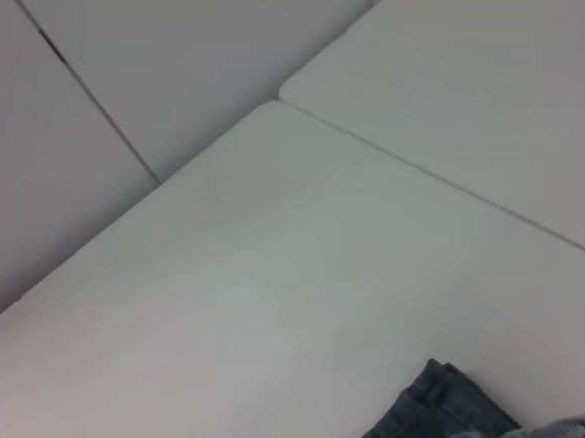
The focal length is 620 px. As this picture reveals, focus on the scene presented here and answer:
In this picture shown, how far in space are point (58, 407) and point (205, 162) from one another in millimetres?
335

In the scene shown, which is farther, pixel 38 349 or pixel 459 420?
pixel 38 349

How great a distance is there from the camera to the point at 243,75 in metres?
0.810

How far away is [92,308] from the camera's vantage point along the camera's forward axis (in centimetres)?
68.8

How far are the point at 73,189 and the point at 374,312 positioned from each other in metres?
0.413

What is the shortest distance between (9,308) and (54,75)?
0.284m

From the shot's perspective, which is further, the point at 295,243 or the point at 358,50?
the point at 358,50

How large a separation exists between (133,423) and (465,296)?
31.6 centimetres

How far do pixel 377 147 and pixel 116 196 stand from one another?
0.341 metres

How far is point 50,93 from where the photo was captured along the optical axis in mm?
670

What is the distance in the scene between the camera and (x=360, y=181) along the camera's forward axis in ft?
2.141

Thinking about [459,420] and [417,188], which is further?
[417,188]

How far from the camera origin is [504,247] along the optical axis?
1.739 ft

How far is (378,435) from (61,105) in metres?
0.484

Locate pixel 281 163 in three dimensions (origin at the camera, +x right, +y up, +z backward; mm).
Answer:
(-13, 66, -726)

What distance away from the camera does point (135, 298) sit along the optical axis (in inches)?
26.41

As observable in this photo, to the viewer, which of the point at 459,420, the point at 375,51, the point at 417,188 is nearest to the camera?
the point at 459,420

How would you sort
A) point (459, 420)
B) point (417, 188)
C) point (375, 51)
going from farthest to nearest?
point (375, 51)
point (417, 188)
point (459, 420)

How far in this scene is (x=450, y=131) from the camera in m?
0.645

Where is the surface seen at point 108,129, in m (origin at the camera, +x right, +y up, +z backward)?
(-0.218, 0.106, -0.735)

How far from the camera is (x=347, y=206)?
2.087ft

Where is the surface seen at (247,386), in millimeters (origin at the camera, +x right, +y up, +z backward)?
(-40, -146, -539)

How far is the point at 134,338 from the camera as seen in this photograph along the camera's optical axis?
2.074ft
